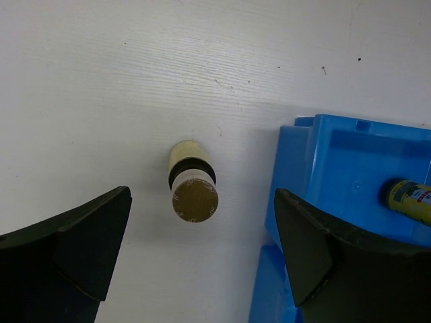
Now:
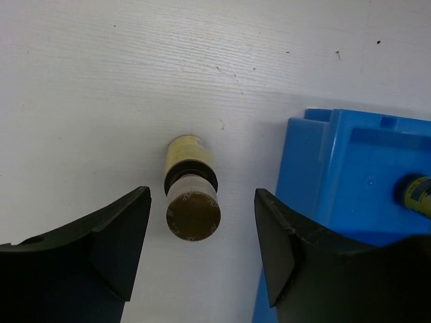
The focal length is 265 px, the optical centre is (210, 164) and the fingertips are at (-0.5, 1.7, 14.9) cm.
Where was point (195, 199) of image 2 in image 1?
[197, 185]
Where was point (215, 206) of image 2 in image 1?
[213, 192]
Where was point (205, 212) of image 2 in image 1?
[205, 197]
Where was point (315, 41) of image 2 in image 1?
[303, 57]
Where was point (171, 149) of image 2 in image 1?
[173, 151]
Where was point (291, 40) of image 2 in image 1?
[282, 57]
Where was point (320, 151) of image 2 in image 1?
[306, 154]
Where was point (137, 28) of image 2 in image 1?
[145, 45]
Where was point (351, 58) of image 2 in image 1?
[336, 72]
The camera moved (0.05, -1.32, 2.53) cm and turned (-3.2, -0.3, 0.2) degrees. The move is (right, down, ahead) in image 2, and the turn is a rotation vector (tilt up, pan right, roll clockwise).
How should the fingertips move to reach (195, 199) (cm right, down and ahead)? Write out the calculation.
Same point in image 1: (197, 185)
Lens distortion: small
Corrected for the turn = (197, 185) rotated by (3.2, 0.3, -0.2) degrees = (198, 170)
Disparity in y = 170 - 199 = -29 px
Pixels from centre = 170 - 164 = 6 px
Depth = (focal length * move down - pixels from centre * move ahead) / disparity = (265 * (-1.32) - 6 * 2.53) / (-29) = (-349.8 - 15.18) / (-29) = -364.98 / (-29) = 12.6 cm
Right of the camera = (x - centre x) * depth / focal length = (195 - 210) * 12.6 / 265 = -0.7 cm
Down from the camera = (y - centre y) * depth / focal length = (199 - 164) * 12.6 / 265 = 1.7 cm
Offset = (right, down, depth) - fingertips = (-0.7, 1.7, 12.6) - (-0.5, 1.7, 14.9) = (-0.2, 0.0, -2.3) cm
Between the fingers? no
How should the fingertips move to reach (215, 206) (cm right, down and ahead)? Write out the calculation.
Same point in image 1: (213, 192)
Lens distortion: small
Corrected for the turn = (213, 192) rotated by (3.2, 0.3, -0.2) degrees = (214, 177)
Disparity in y = 177 - 206 = -29 px
Pixels from centre = 177 - 164 = 13 px
Depth = (focal length * move down - pixels from centre * move ahead) / disparity = (265 * (-1.32) - 13 * 2.53) / (-29) = (-349.8 - 32.89) / (-29) = -382.69 / (-29) = 13.2 cm
Right of the camera = (x - centre x) * depth / focal length = (215 - 210) * 13.2 / 265 = 0.2 cm
Down from the camera = (y - centre y) * depth / focal length = (206 - 164) * 13.2 / 265 = 2.1 cm
Offset = (right, down, depth) - fingertips = (0.2, 2.1, 13.2) - (-0.5, 1.7, 14.9) = (0.7, 0.4, -1.7) cm
Between the fingers? maybe
